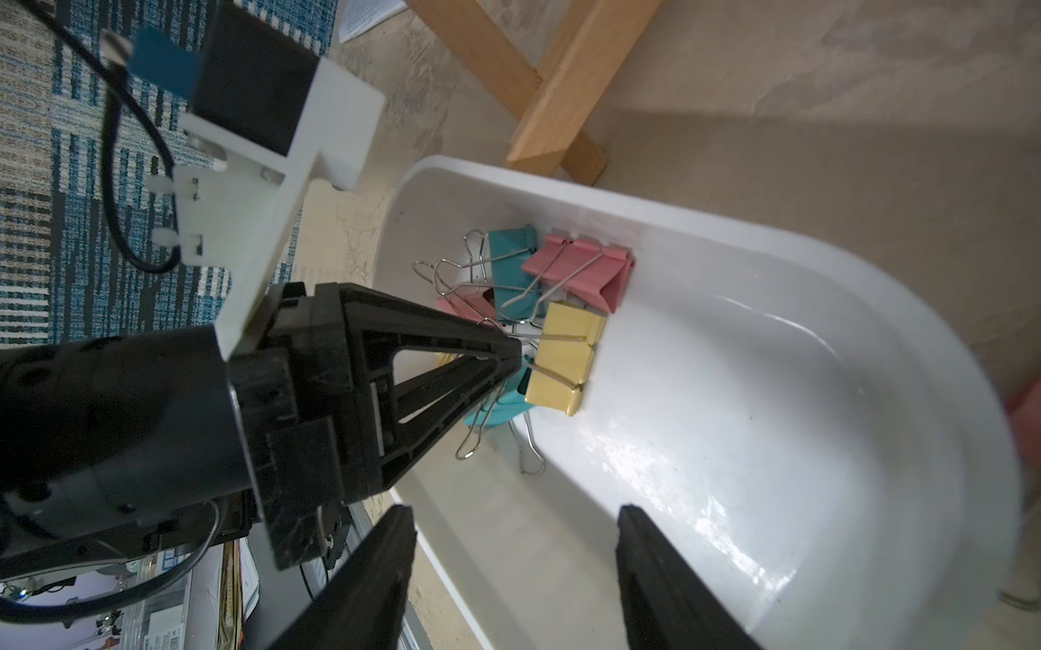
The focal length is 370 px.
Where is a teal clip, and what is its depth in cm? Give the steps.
Location: (511, 245)
Edge pixels: (511, 229), (520, 321)
Size in the image = √((520 − 511)² + (321 − 229)²) = 92 px
True size ≈ 5.0 cm
Depth = focal length × true size / size in the image = 370 × 5.0 / 92 = 20.1 cm
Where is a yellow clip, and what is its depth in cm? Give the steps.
Location: (565, 357)
Edge pixels: (548, 407), (579, 308)
Size in the image = √((579 − 548)² + (407 − 308)²) = 104 px
True size ≈ 5.0 cm
Depth = focal length × true size / size in the image = 370 × 5.0 / 104 = 17.8 cm
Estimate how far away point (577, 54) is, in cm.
13.3
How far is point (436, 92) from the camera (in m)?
0.308
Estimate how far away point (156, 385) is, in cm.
10.9
